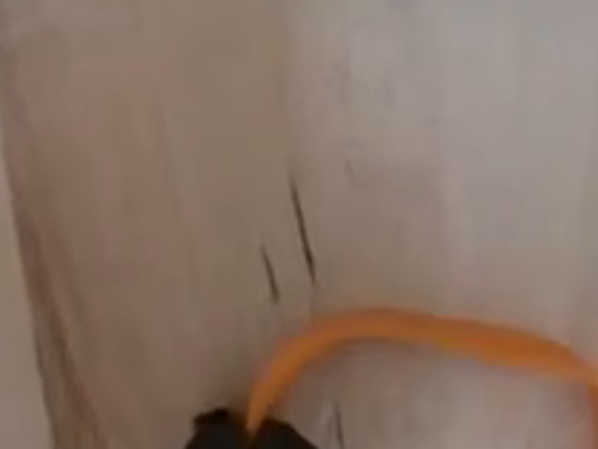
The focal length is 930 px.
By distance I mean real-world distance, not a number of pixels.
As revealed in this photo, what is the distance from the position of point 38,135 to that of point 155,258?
0.053ft

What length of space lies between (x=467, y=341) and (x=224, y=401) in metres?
0.025

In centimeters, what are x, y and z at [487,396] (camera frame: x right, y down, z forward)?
(1.9, 1.8, 9.8)

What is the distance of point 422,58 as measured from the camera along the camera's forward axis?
0.288ft

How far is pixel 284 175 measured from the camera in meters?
0.089

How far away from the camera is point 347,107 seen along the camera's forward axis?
0.289 feet

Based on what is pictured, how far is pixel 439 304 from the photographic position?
0.308 feet

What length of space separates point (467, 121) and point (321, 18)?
1.7cm

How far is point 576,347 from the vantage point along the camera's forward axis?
97 millimetres

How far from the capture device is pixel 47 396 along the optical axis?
0.295 feet

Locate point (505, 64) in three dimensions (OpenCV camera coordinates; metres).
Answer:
(0.018, -0.014, 0.089)

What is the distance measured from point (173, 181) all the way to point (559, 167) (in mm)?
36

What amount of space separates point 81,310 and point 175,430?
0.016 m

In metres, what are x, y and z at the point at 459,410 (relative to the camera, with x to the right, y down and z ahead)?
(0.016, 0.019, 0.098)

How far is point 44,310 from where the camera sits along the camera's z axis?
88mm

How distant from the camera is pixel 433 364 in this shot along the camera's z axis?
0.096 m

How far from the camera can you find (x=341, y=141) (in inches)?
3.49

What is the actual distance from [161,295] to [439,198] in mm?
28
